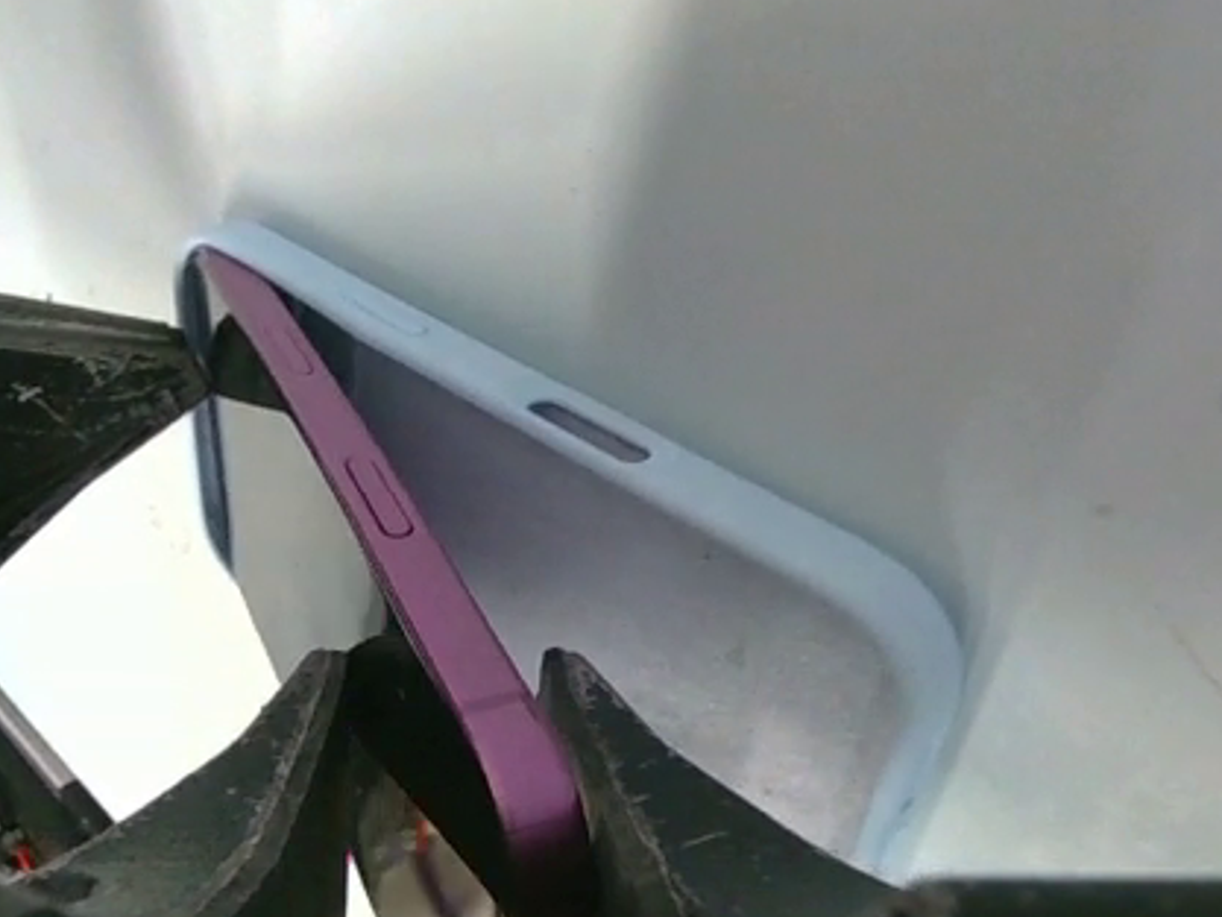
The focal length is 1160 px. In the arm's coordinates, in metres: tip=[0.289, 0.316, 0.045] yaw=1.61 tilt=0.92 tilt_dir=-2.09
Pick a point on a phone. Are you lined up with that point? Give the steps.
Phone: at (329, 552)
Spot straight below the gripper: (602, 591)
Offset right in the picture ~ -0.024 m
Offset up in the picture ~ 0.009 m
Picture right, in the arm's axes = (cos(yaw), sin(yaw)) = (cos(1.61), sin(1.61)) = (-0.039, 0.999)
Picture up, in the arm's axes = (-sin(yaw), cos(yaw)) = (-0.999, -0.039)
Move = offset right * picture right + offset up * picture up = -0.024 * (-0.039, 0.999) + 0.009 * (-0.999, -0.039) = (-0.008, -0.024) m
Goal = tip + move = (0.289, 0.316) + (-0.008, -0.024) = (0.281, 0.292) m
Distance to move = sqrt((-0.008)**2 + (-0.024)**2) = 0.025 m
Lined up (within 0.02 m)? 0.025 >= 0.02, so no
